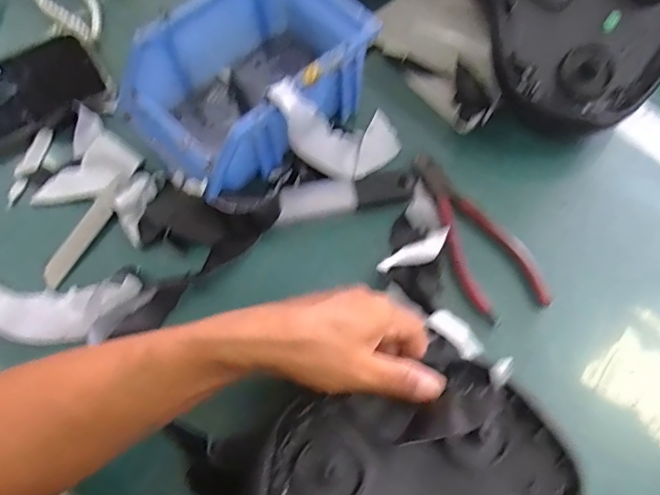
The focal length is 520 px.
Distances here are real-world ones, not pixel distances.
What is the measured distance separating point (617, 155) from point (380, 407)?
0.311 m

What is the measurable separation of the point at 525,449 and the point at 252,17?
1.308ft

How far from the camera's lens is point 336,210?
418mm

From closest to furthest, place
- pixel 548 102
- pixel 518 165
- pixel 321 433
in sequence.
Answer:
pixel 321 433 → pixel 548 102 → pixel 518 165

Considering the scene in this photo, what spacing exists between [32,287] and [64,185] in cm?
8.6

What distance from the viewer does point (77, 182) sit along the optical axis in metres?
0.434

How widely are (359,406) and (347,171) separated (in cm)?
19.6

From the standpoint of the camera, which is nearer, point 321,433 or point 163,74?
point 321,433

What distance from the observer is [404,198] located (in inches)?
16.45

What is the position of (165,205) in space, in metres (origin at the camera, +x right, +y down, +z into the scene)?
(-0.125, -0.031, 0.407)

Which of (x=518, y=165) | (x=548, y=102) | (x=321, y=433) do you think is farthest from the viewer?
(x=518, y=165)

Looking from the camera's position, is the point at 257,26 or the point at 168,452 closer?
the point at 168,452

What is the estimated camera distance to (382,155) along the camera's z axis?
437 mm

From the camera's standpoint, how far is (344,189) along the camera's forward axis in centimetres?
42.1

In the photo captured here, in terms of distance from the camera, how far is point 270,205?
0.401 meters

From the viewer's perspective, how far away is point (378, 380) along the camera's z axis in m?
0.301

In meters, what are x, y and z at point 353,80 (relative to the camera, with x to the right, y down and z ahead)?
(0.020, -0.130, 0.414)

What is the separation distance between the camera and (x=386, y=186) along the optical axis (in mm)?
421

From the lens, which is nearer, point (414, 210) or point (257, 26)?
point (414, 210)

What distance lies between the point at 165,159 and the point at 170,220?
1.99 inches

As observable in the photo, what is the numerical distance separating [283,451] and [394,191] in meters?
0.219

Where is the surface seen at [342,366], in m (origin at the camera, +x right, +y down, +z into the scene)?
(0.008, 0.068, 0.291)

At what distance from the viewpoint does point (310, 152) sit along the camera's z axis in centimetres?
40.2
